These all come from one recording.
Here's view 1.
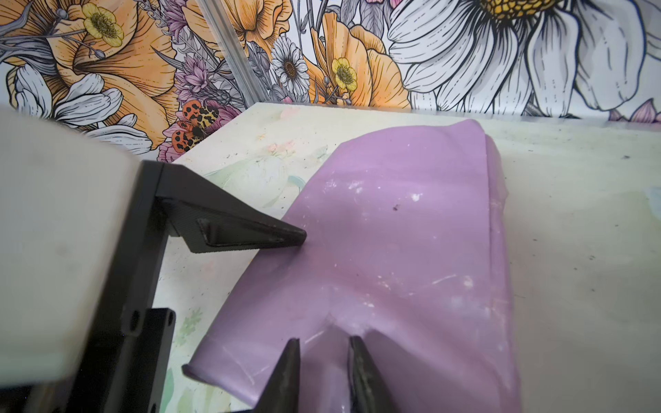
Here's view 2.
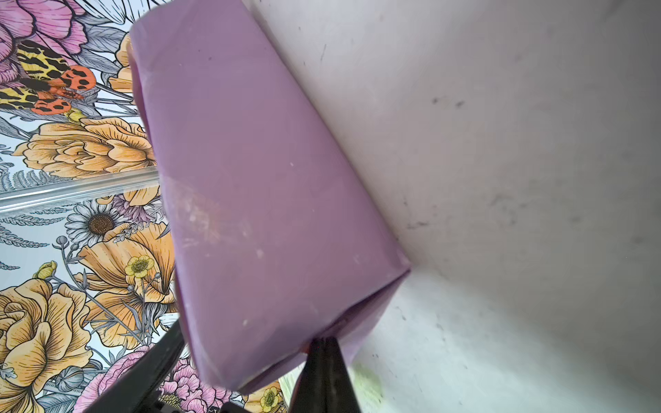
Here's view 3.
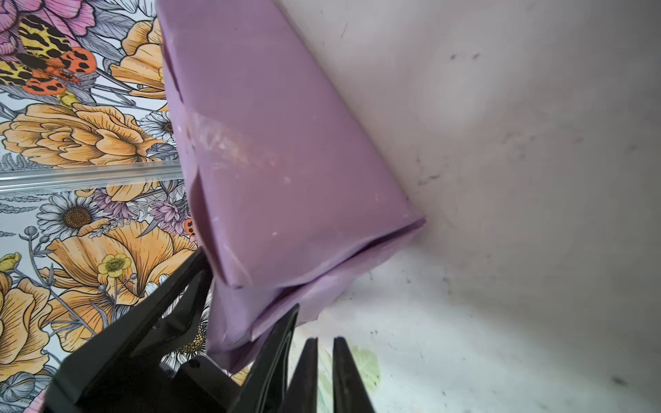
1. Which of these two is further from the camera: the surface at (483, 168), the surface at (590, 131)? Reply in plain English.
For the surface at (483, 168) versus the surface at (590, 131), the deeper object is the surface at (483, 168).
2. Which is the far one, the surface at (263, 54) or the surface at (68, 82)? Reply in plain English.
Between the surface at (263, 54) and the surface at (68, 82), the more distant from the lens is the surface at (68, 82).
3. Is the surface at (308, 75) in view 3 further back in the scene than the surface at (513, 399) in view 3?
yep
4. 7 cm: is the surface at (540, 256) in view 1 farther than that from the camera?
yep
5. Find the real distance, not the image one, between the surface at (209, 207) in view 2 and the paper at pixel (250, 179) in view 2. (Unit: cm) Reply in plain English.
The surface at (209, 207) in view 2 and the paper at pixel (250, 179) in view 2 sit about 1.8 cm from each other.
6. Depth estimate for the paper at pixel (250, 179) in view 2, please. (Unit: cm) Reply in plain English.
The camera is separated from the paper at pixel (250, 179) in view 2 by 9.1 cm.
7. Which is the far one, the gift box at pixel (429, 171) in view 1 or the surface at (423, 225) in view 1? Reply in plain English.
Between the gift box at pixel (429, 171) in view 1 and the surface at (423, 225) in view 1, the greater distance from the camera belongs to the gift box at pixel (429, 171) in view 1.
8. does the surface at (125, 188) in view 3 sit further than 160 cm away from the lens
nope
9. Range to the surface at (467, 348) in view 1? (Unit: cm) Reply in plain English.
The depth of the surface at (467, 348) in view 1 is 8.2 cm.
